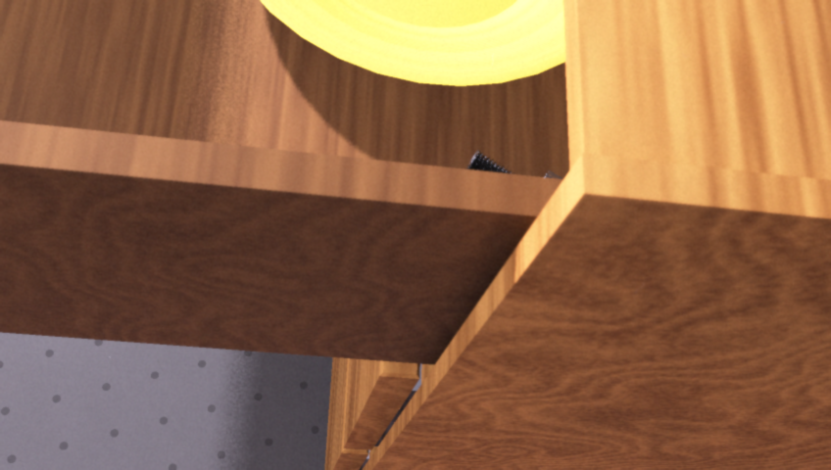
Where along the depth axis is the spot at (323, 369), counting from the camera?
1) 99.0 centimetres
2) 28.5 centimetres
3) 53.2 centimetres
3

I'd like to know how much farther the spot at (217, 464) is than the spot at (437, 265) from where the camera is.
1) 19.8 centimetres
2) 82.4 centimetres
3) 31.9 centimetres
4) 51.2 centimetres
3

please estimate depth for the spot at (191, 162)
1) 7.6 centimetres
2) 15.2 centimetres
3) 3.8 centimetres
2

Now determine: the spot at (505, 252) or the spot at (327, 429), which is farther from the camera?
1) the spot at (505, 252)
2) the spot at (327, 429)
2

